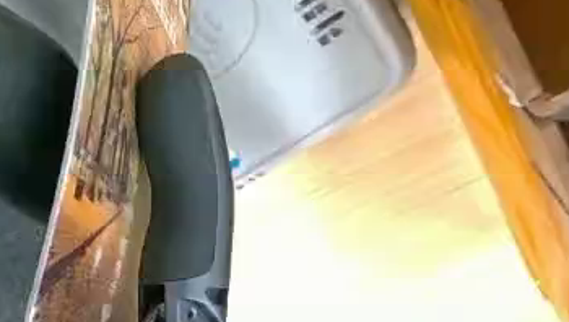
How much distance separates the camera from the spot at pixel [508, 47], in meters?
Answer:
0.141
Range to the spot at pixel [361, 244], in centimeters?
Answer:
27.8
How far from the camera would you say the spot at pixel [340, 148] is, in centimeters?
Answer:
24.6
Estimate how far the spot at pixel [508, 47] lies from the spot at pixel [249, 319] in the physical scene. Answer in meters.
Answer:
0.182
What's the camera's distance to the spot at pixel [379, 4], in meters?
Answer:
0.186
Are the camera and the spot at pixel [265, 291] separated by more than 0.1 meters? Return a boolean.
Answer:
True
